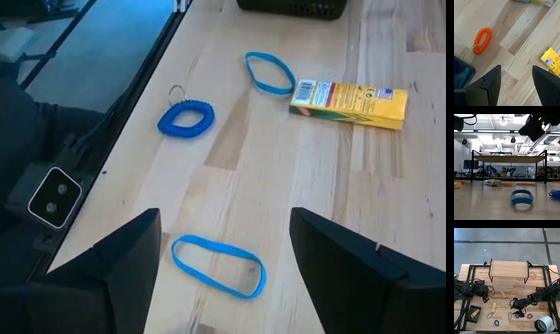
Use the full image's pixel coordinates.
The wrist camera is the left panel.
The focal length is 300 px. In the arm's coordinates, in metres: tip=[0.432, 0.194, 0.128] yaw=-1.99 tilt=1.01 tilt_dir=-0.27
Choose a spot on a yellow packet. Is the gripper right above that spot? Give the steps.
Yellow packet: at (349, 102)
Spot straight below the gripper: (262, 300)
Error right in the picture: about 0.097 m
Error up in the picture: about 0.157 m
Picture right, in the arm's axes = (cos(yaw), sin(yaw)) = (cos(-1.99), sin(-1.99)) = (-0.407, -0.913)
Picture up, in the arm's axes = (-sin(yaw), cos(yaw)) = (0.913, -0.407)
Move = error right * picture right + error up * picture up = 0.097 * (-0.407, -0.913) + 0.157 * (0.913, -0.407) = (0.104, -0.152) m
Goal = tip + move = (0.432, 0.194) + (0.104, -0.152) = (0.536, 0.042) m
Distance to move = sqrt(0.104^2 + (-0.152)^2) = 0.184 m
Lined up (within 0.02 m)? 0.184 >= 0.02, so no
